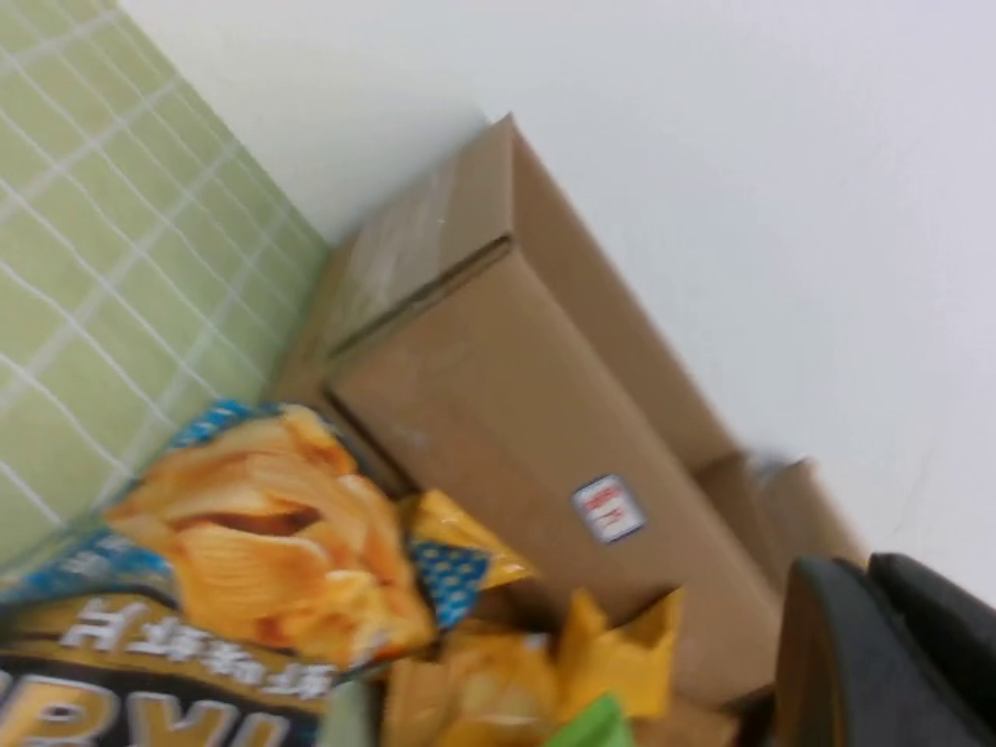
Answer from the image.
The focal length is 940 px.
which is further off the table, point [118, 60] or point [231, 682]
Point [231, 682]
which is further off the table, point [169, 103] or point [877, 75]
Point [877, 75]
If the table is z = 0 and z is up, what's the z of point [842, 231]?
11.3 inches
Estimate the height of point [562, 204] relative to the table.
5.9 inches
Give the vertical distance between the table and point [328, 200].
0.9 inches
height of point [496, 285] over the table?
5.4 inches
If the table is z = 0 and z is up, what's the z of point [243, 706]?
2.1 inches
